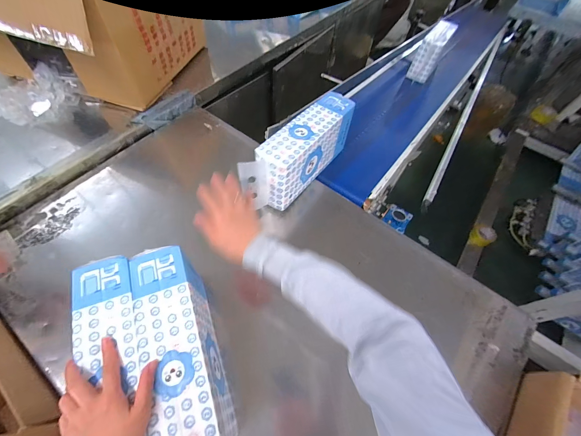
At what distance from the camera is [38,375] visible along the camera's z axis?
19.75 inches

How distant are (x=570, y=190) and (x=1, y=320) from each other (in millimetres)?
2582

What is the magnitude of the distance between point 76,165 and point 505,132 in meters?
2.595

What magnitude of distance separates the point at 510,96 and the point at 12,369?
244.7cm

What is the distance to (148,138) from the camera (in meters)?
0.856

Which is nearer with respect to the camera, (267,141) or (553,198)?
(267,141)

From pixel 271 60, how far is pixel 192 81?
37.9 cm

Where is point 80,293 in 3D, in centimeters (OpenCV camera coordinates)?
(-34.3, 12.4, 43.5)

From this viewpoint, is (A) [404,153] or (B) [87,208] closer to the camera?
(B) [87,208]

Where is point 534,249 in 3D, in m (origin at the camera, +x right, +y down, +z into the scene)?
(1.276, 0.165, 1.393)

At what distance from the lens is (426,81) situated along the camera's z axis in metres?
1.187

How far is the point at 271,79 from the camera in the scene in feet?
3.907

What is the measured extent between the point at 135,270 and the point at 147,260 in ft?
0.079

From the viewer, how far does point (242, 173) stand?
597 mm

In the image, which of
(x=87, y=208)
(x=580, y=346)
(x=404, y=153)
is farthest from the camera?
(x=580, y=346)

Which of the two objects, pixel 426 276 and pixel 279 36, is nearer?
pixel 426 276

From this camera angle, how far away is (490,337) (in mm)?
578

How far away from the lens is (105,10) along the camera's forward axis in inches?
24.81

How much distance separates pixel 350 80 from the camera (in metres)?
0.926

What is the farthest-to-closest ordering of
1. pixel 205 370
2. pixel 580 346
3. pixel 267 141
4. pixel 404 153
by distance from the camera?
pixel 580 346 → pixel 404 153 → pixel 267 141 → pixel 205 370

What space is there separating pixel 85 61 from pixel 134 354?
784 mm

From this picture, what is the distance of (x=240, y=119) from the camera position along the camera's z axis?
4.049ft

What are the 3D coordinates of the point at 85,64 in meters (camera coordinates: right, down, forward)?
(-0.567, -0.425, 0.736)
